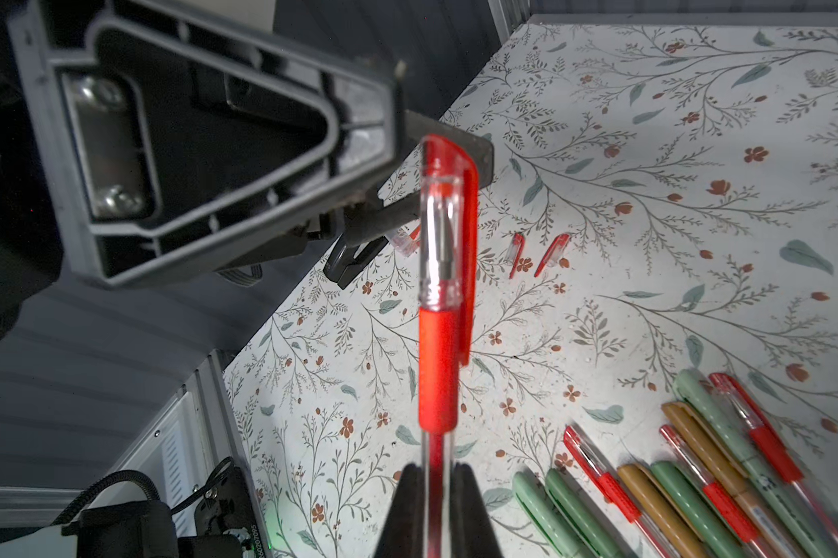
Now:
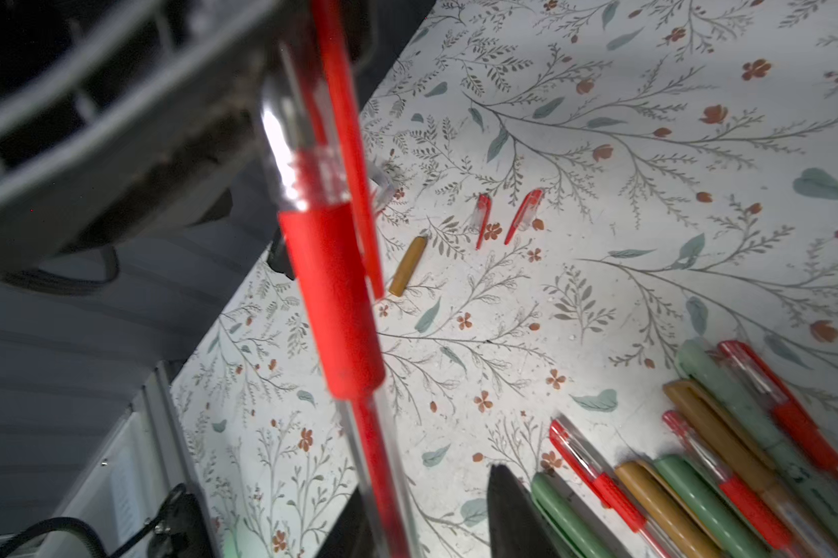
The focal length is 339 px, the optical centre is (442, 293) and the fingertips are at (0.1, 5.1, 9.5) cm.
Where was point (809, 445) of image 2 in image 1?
[777, 461]
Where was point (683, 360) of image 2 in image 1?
[679, 385]
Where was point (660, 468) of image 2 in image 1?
[655, 472]
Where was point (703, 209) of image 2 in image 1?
[705, 264]
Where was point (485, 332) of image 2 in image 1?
[513, 349]
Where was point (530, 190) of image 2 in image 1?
[559, 233]
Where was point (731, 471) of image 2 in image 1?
[712, 477]
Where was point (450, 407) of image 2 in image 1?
[479, 409]
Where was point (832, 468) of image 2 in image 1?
[795, 481]
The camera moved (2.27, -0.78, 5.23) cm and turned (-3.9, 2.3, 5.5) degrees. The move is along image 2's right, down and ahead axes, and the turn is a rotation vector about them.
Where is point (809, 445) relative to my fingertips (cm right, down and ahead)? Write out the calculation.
In image 1: (777, 461)
Lens distortion: small
With the camera's turn undone = (777, 461) rotated by (3.9, -2.3, -5.5) degrees = (755, 398)
Disparity in x = 755 - 809 = -54 px
Pixels from centre = 755 - 442 = 313 px
Depth = (focal length × move right - pixels from centre × move ahead) / disparity = (339 × 2.27 - 313 × 5.23) / (-54) = (769.53 - 1636.99) / (-54) = -867.46 / (-54) = 16.1 cm
Right of the camera ≈ 17.5 cm
Down from the camera ≈ 6.8 cm
Offset = (right, down, depth) - fingertips = (17.5, 6.8, 16.1) - (0.1, 5.1, 9.5) = (17.4, 1.7, 6.6) cm
Between the fingers? no
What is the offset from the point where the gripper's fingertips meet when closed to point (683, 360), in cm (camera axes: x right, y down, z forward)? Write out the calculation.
In image 1: (679, 385)
Lens distortion: small, but non-square pixels can throw off triangulation
Estimated depth ≈ 19.7 cm
Right of the camera ≈ 14.1 cm
Down from the camera ≈ 3.6 cm
Offset = (right, down, depth) - fingertips = (14.1, 3.6, 19.7) - (0.1, 5.1, 9.5) = (14.0, -1.5, 10.2) cm
Between the fingers? no
